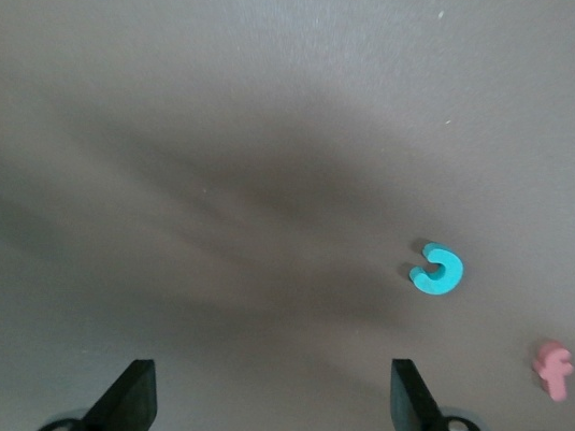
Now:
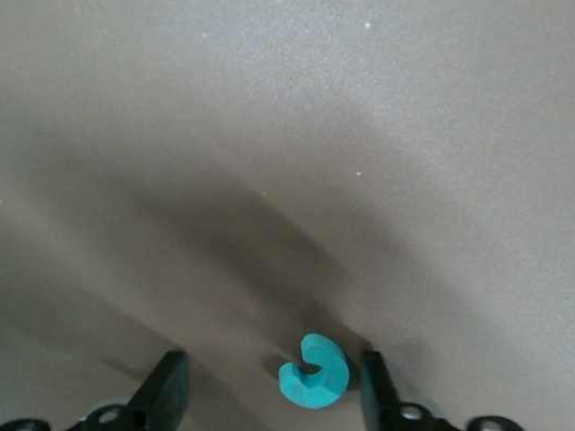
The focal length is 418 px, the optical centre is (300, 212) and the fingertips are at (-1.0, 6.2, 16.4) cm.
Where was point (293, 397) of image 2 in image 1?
[425, 288]
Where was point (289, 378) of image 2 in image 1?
[419, 276]
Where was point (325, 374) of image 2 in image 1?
[445, 269]
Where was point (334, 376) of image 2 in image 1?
[453, 268]
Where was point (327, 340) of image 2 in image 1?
[441, 245]
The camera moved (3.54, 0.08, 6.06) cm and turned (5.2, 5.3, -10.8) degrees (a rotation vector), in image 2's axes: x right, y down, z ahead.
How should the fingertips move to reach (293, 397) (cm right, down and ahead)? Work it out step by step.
Match in image 1: (425, 288)
Lens distortion: small
Without the rotation = (425, 288) rotated by (-5.2, -5.3, 10.8) degrees = (367, 344)
Shift in x = 367 - 293 = 74 px
Pixels from centre = 367 - 300 = 67 px
Depth = (focal length * move right - pixels from centre * move ahead) / shift = (418 * 3.54 - 67 * 6.06) / 74 = (1479.72 - 406.02) / 74 = 1073.7 / 74 = 14.5 cm
Right of the camera = (x - centre x) * depth / focal length = (293 - 300) * 14.5 / 418 = -0.2 cm
Down from the camera = (y - centre y) * depth / focal length = (397 - 212) * 14.5 / 418 = 6.4 cm
Offset = (right, down, depth) - fingertips = (-0.2, 6.4, 14.5) - (-1.0, 6.2, 16.4) = (0.8, 0.2, -1.9) cm
Would the fingertips close on that exact spot? yes
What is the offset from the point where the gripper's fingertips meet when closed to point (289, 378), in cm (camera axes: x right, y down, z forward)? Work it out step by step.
Match in image 1: (419, 276)
Lens distortion: small
Without the rotation = (419, 276) rotated by (-5.2, -5.3, 10.8) degrees = (363, 331)
Shift in x = 363 - 289 = 74 px
Pixels from centre = 363 - 300 = 63 px
Depth = (focal length * move right - pixels from centre * move ahead) / shift = (418 * 3.54 - 63 * 6.06) / 74 = (1479.72 - 381.78) / 74 = 1097.94 / 74 = 14.8 cm
Right of the camera = (x - centre x) * depth / focal length = (289 - 300) * 14.8 / 418 = -0.4 cm
Down from the camera = (y - centre y) * depth / focal length = (378 - 212) * 14.8 / 418 = 5.9 cm
Offset = (right, down, depth) - fingertips = (-0.4, 5.9, 14.8) - (-1.0, 6.2, 16.4) = (0.6, -0.3, -1.6) cm
Would the fingertips close on that exact spot? yes
